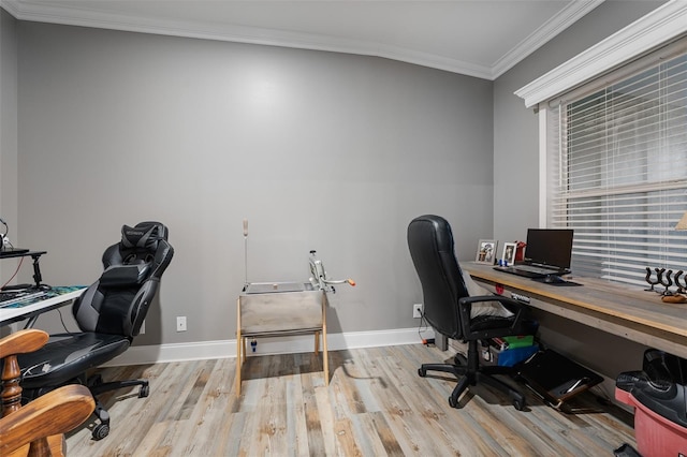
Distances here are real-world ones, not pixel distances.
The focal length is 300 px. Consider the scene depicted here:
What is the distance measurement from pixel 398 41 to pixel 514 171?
1582 millimetres

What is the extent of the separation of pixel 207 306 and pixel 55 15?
2.53m

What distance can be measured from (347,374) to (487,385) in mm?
984

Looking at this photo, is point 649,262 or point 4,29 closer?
point 649,262

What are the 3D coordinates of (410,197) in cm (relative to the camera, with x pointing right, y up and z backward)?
(64, 29, -291)

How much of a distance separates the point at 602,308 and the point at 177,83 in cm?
321

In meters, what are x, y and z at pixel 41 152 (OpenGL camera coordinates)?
(-2.33, 0.58, -2.35)

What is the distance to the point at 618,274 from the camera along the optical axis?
6.66 ft

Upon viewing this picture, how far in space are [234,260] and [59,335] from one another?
115 centimetres

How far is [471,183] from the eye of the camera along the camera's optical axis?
304 cm

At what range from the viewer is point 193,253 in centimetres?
254

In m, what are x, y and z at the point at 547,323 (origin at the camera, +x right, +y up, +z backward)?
(1.61, -0.75, -2.40)

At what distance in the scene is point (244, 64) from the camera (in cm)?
261

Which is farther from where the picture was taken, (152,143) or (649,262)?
(152,143)

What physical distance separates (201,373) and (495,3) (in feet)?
11.5

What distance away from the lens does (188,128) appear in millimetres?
2529

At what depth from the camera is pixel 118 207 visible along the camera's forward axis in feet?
8.03

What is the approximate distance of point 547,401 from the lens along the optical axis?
6.31ft

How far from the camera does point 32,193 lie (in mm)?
2338

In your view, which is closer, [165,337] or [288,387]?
[288,387]

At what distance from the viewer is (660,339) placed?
1.23m
